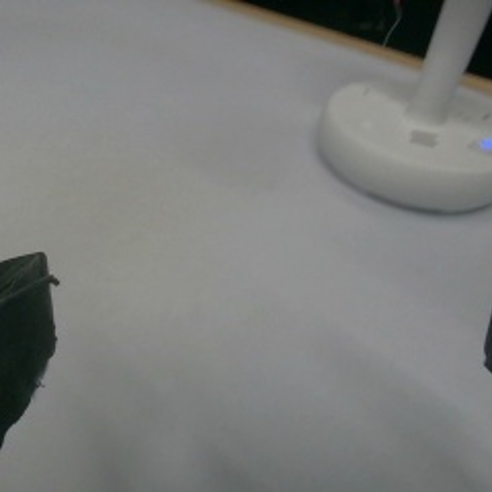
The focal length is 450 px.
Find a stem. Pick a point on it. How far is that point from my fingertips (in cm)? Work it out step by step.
Where the fingertips would meet: pixel (258, 271), depth ≈ 11.2 cm
Stem: pixel (443, 62), depth ≈ 23.5 cm
Ahead = object depth - fingertip depth = 23.5 - 11.2 = 12.3 cm
Right of the fingertips ≈ 10.9 cm
Down from the fingertips ≈ -10.4 cm
Total distance = √(ahead² + right² + down²) = √(12.3² + 10.9² + (-10.4)²) = 19.4 cm
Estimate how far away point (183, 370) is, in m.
0.163
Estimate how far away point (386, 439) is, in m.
0.148
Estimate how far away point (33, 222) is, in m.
0.216
